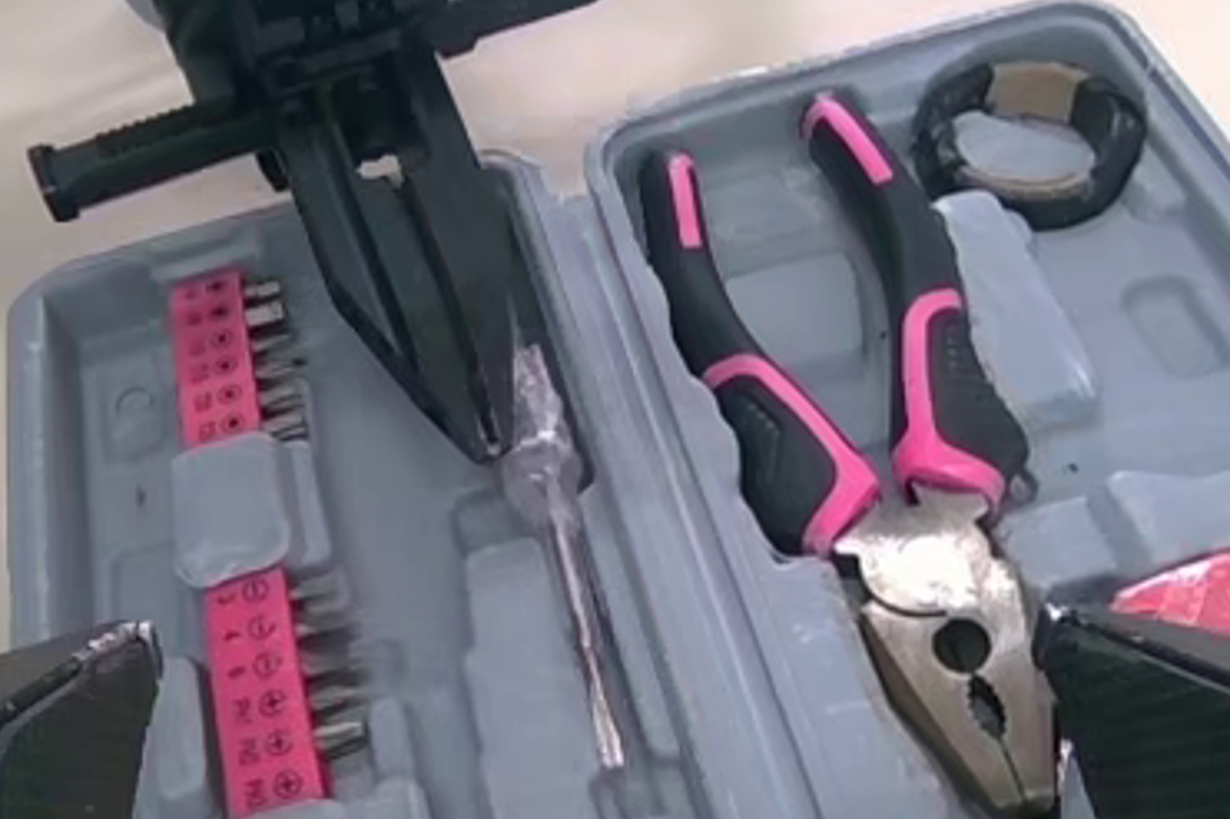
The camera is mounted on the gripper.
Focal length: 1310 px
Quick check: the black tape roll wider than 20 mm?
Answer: Yes
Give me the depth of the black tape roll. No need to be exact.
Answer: 281 mm
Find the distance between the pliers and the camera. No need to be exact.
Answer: 216 mm
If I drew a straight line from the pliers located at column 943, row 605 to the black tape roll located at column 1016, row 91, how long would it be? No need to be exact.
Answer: 131 mm
